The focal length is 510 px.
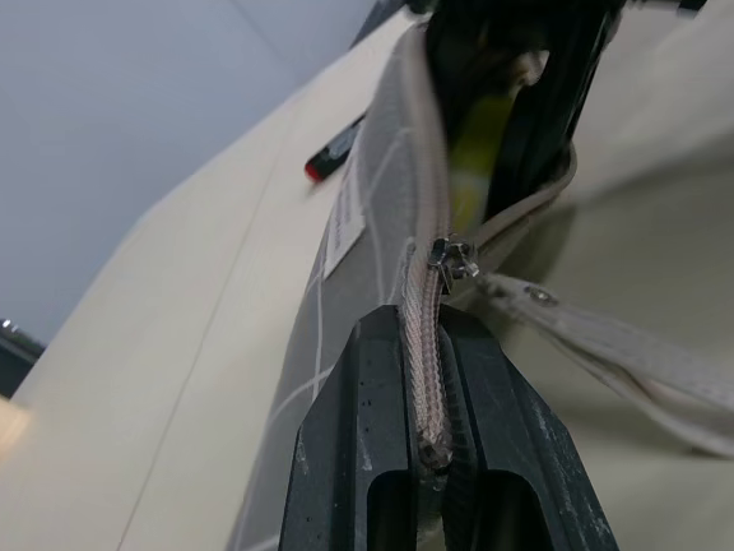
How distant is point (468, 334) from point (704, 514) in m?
0.069

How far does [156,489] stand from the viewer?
0.815ft

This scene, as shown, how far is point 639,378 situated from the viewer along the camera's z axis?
0.377ft

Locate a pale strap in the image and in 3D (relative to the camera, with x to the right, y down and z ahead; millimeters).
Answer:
(621, 360), at (58, 19, 113)

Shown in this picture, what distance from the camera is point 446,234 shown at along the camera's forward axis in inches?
3.82

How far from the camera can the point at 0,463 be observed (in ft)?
1.464

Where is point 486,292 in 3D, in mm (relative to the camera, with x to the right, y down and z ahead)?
(28, 4, 118)

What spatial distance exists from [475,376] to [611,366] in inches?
2.54

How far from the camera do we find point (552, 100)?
13.7 cm

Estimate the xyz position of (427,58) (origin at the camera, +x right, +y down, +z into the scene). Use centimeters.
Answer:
(1.7, -6.2, 14.3)

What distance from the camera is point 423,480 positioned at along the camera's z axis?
0.214 ft

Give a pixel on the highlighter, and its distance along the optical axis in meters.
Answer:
(473, 168), 0.142 meters

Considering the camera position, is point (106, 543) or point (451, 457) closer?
point (451, 457)

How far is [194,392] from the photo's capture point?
0.959ft

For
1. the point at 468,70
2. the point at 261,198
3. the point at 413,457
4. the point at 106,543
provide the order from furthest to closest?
the point at 261,198, the point at 106,543, the point at 468,70, the point at 413,457

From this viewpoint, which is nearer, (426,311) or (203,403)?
(426,311)

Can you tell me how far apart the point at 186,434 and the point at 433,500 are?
0.230 meters

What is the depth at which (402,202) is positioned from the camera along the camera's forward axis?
11.7cm

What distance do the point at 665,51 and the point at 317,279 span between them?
179 millimetres
